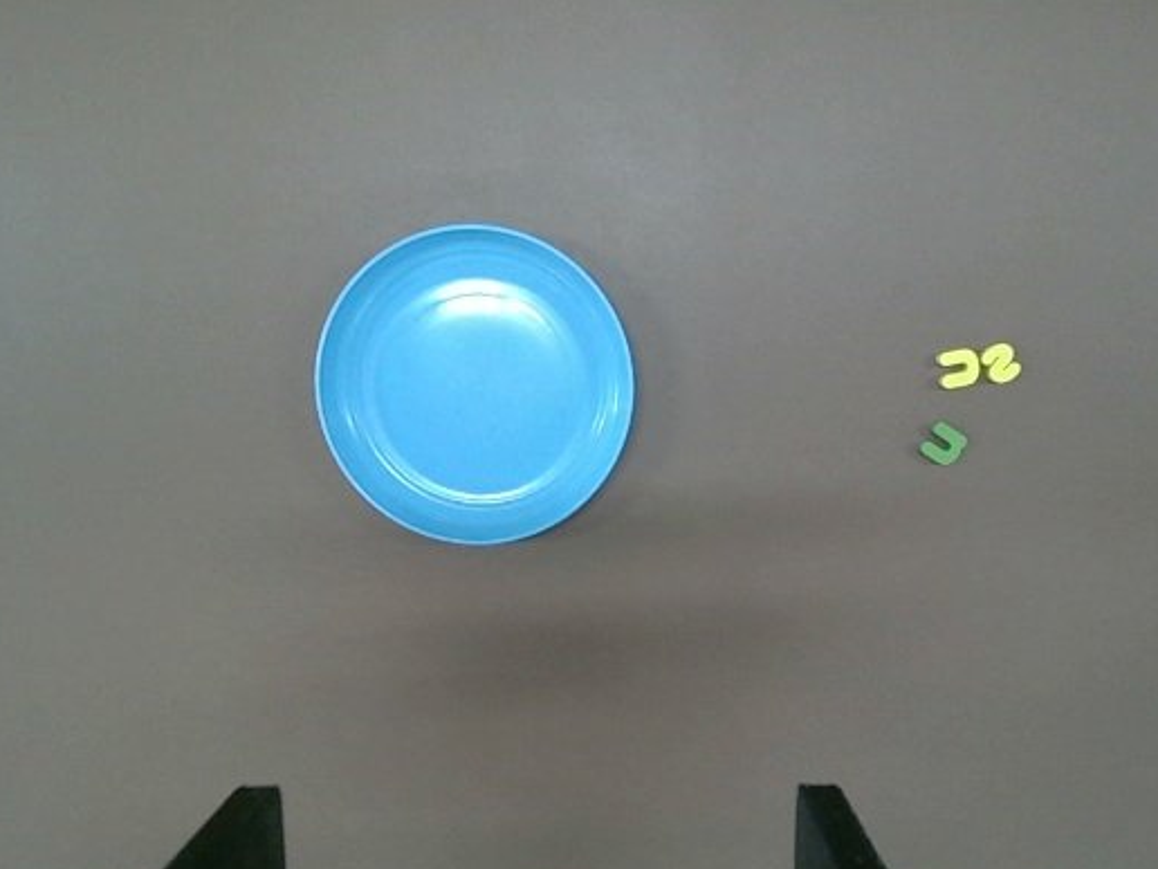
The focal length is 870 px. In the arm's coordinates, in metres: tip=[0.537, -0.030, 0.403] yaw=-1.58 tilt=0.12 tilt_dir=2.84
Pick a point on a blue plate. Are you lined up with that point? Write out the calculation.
Blue plate: at (472, 358)
Where the gripper would land: (601, 449)
Offset right in the image ≈ -0.081 m
Offset up in the image ≈ 0.057 m
Image right, in the arm's axes = (cos(yaw), sin(yaw)) = (cos(-1.58), sin(-1.58)) = (-0.009, -1.000)
Image up, in the arm's axes = (-sin(yaw), cos(yaw)) = (1.000, -0.009)
Move = offset right × image right + offset up × image up = -0.081 × (-0.009, -1.000) + 0.057 × (1.000, -0.009) = (0.058, 0.080) m
Goal = tip + move = (0.537, -0.030) + (0.058, 0.080) = (0.595, 0.050) m
Length of the move = √(0.058² + 0.080²) = 0.099 m
Lined up (within 0.02 m)? 0.099 ≥ 0.02, so no
